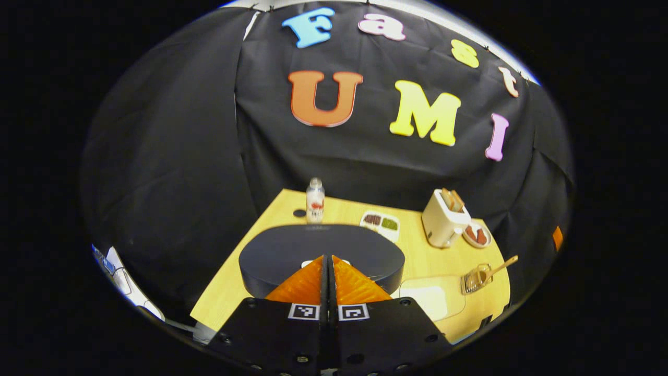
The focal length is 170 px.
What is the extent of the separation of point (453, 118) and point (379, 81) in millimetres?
392

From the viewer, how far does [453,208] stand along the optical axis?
46.6cm

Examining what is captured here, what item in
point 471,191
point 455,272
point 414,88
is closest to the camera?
point 455,272

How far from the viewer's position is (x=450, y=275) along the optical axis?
0.360 meters

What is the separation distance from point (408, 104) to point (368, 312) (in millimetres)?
762

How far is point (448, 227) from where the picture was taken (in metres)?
0.417

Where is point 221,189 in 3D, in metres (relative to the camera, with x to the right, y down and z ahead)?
(-0.511, 0.000, 0.647)

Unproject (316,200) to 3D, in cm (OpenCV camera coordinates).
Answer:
(-4.9, 4.0, 50.4)

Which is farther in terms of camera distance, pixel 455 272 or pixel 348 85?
pixel 348 85

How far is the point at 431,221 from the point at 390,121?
48.2cm

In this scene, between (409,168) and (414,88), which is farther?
(409,168)

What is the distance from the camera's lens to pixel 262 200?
0.862 meters

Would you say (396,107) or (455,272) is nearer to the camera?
(455,272)

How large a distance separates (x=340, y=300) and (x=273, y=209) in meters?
0.592

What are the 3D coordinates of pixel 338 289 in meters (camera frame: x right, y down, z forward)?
(0.004, 0.072, 0.089)

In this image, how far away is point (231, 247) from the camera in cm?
75.6

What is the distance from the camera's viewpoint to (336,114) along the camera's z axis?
0.625 meters

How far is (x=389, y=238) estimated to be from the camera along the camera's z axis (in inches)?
20.26

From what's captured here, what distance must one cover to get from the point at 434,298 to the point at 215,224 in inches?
36.31

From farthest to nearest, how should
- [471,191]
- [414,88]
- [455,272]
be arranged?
[471,191]
[414,88]
[455,272]

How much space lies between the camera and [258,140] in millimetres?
700

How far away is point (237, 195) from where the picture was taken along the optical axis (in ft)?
2.454

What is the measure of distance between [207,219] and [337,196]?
64.3 centimetres
